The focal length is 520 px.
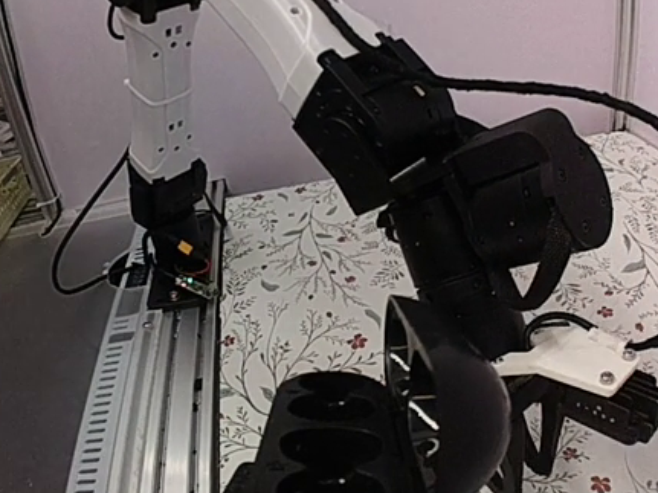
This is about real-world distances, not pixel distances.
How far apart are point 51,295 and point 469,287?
21.85 inches

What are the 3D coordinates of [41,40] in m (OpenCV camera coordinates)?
(-0.425, -0.300, 0.645)

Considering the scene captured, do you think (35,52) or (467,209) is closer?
(467,209)

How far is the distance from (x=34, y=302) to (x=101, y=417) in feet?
0.820

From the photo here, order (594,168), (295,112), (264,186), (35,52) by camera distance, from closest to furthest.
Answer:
(594,168) < (295,112) < (35,52) < (264,186)

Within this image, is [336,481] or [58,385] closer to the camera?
[336,481]

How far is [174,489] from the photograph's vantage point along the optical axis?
0.365 metres

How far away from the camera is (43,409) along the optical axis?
17.42 inches

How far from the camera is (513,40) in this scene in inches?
30.01

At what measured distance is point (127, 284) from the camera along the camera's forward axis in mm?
612

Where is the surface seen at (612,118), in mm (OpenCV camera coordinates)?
(534, -234, 857)

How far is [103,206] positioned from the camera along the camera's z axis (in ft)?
2.575

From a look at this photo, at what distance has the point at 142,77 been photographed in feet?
1.409

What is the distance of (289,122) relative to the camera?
2.589ft

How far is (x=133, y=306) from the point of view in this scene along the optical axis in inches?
22.43

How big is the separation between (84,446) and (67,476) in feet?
0.114

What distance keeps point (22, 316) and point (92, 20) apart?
0.423 metres

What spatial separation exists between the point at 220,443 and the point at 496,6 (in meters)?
0.721

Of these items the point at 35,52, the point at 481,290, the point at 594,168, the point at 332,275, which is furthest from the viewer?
the point at 35,52

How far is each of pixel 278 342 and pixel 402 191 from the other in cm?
27.7

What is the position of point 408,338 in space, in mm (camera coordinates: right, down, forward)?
(15, 17, 95)

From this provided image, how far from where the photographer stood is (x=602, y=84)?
82.7 centimetres

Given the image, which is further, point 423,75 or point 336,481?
point 423,75
